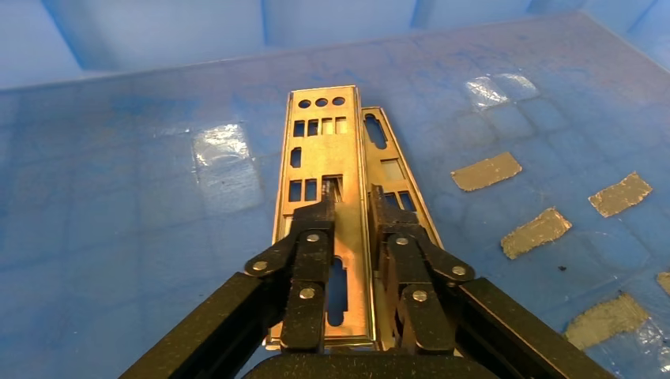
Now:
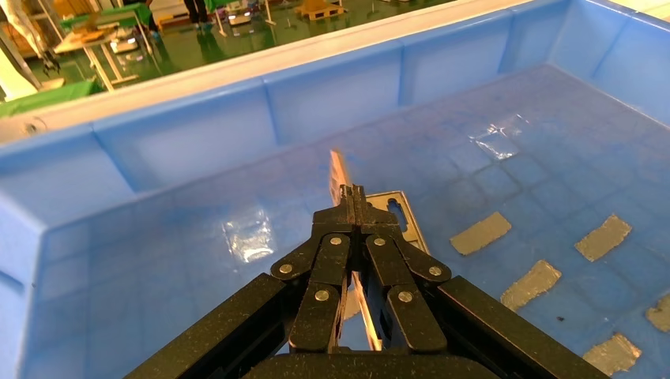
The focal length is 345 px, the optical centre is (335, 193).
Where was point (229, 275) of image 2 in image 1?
[186, 175]
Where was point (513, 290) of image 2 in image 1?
[516, 234]
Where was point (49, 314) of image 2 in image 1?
out of view
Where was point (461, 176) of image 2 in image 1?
[471, 110]
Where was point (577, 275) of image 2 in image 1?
[588, 229]
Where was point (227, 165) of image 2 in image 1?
[201, 58]
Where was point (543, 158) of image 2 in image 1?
[565, 105]
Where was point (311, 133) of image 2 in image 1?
[307, 38]
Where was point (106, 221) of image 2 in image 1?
[42, 98]
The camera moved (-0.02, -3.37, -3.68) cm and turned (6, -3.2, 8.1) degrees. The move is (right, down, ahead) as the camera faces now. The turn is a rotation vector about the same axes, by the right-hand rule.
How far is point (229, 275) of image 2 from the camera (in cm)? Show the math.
In image 1: (186, 175)
Lens distortion: small
Without the rotation = (186, 175) rotated by (-6, 3.2, -8.1) degrees = (209, 230)
Shift in y = 230 - 275 = -45 px
Pixels from centre = 230 - 193 = 37 px
Depth = (focal length × move down - pixels from centre × move ahead) / shift = (345 × (-3.37) - 37 × (-3.68)) / (-45) = (-1162.65 - (-136.16)) / (-45) = -1026.49 / (-45) = 22.8 cm
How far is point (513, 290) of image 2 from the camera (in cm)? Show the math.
In image 1: (516, 234)
Lens distortion: small
Without the rotation = (516, 234) rotated by (-6, 3.2, -8.1) degrees = (551, 244)
Shift in y = 244 - 290 = -46 px
Pixels from centre = 244 - 193 = 51 px
Depth = (focal length × move down - pixels from centre × move ahead) / shift = (345 × (-3.37) - 51 × (-3.68)) / (-46) = (-1162.65 - (-187.68)) / (-46) = -974.97 / (-46) = 21.2 cm
